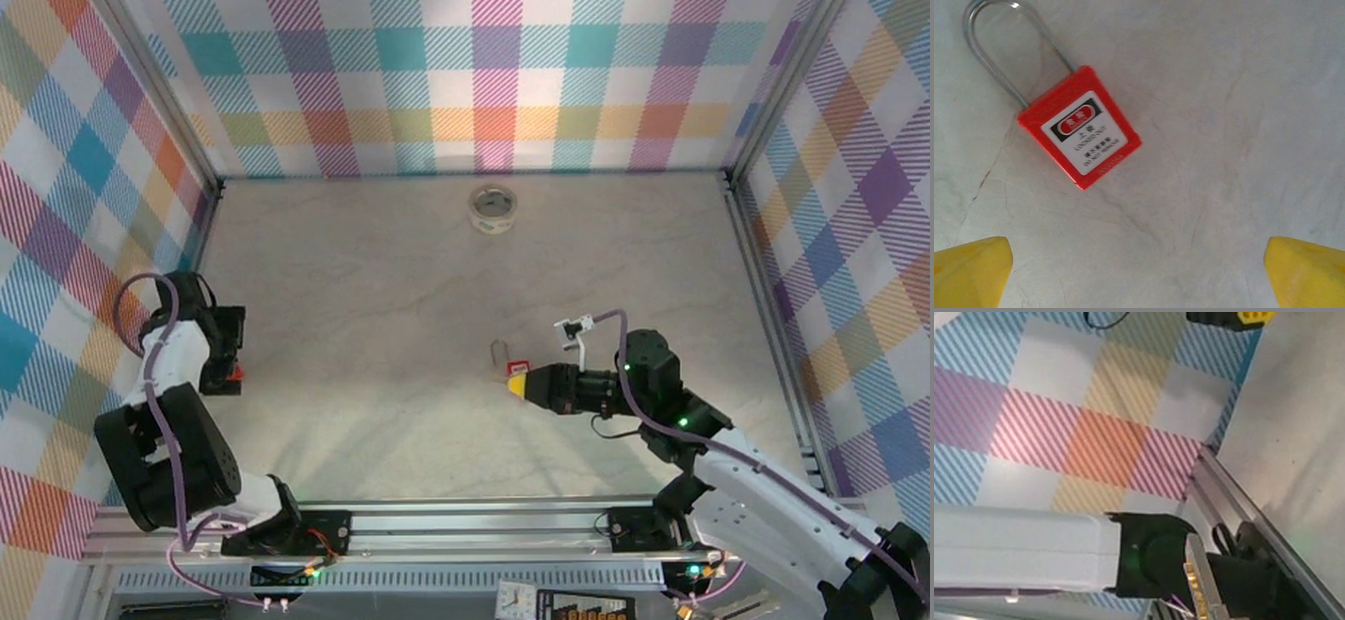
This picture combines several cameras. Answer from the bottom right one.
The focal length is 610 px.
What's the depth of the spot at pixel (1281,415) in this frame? roughly 58.3 centimetres
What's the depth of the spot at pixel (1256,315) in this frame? roughly 51.9 centimetres
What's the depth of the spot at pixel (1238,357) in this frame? roughly 75.8 centimetres
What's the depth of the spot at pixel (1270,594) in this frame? roughly 47.4 centimetres
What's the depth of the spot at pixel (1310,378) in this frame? roughly 54.0 centimetres
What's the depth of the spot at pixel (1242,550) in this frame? roughly 56.7 centimetres
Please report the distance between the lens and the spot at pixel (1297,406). roughly 55.0 centimetres
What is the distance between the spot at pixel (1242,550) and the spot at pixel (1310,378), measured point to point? roughly 17.2 centimetres
